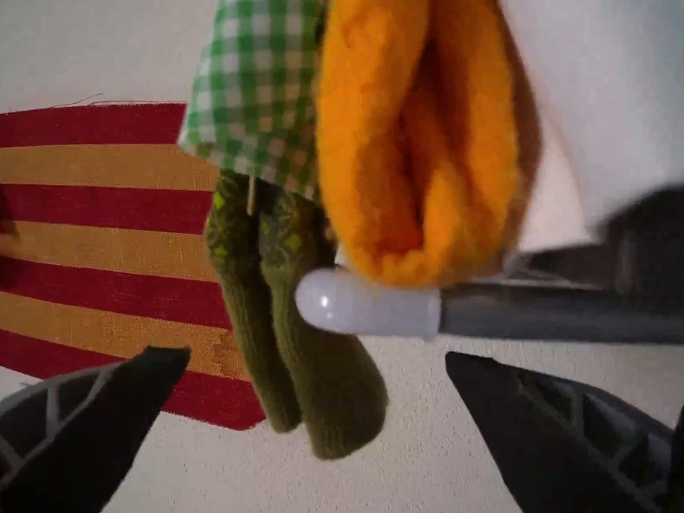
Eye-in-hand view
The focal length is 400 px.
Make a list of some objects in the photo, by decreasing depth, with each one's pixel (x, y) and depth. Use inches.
1. green sock: [342, 397], 4.6 in
2. green fabric: [299, 371], 4.5 in
3. green sock: [230, 235], 4.3 in

